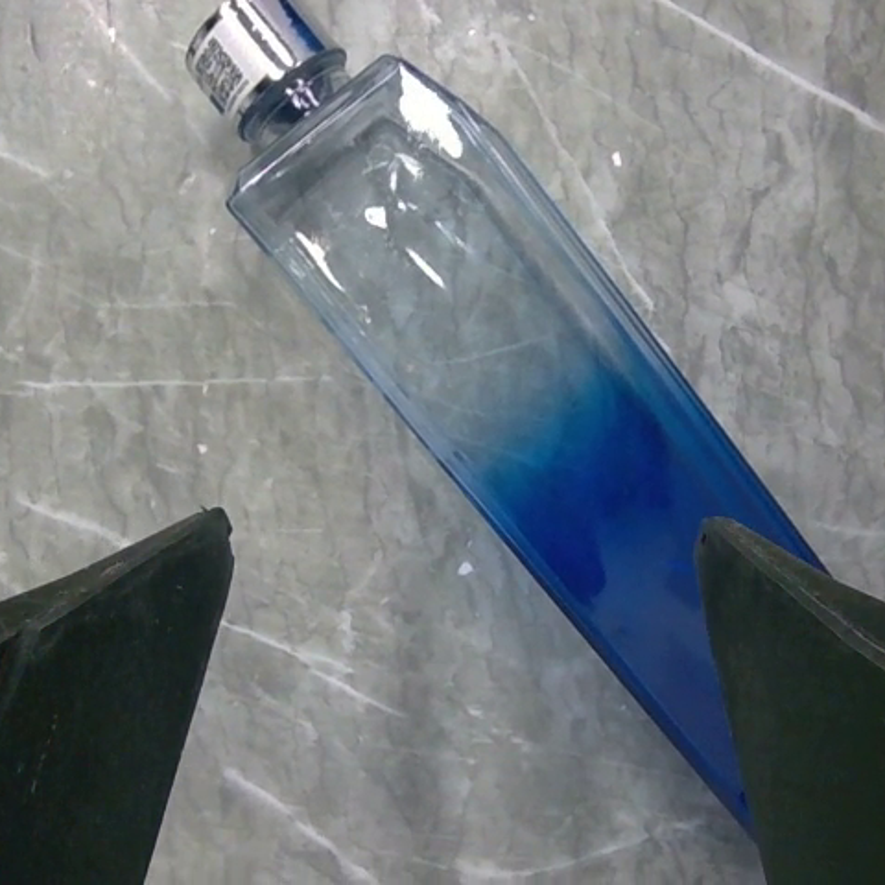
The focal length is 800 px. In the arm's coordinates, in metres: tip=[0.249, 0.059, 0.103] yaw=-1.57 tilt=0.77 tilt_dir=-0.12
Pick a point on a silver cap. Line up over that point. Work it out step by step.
Silver cap: pixel (259, 37)
Spot straight below the gripper: (433, 465)
Error right in the image ≈ -0.042 m
Error up in the image ≈ 0.107 m
Image right, in the arm's axes = (cos(yaw), sin(yaw)) = (cos(-1.57), sin(-1.57)) = (0.001, -1.000)
Image up, in the arm's axes = (-sin(yaw), cos(yaw)) = (1.000, 0.001)
Move = error right * image right + error up * image up = -0.042 * (0.001, -1.000) + 0.107 * (1.000, 0.001) = (0.107, 0.042) m
Goal = tip + move = (0.249, 0.059) + (0.107, 0.042) = (0.356, 0.101) m
Length of the move = sqrt(0.107^2 + 0.042^2) = 0.115 m
Already lined up (within 0.02 m)? 0.115 >= 0.02, so no
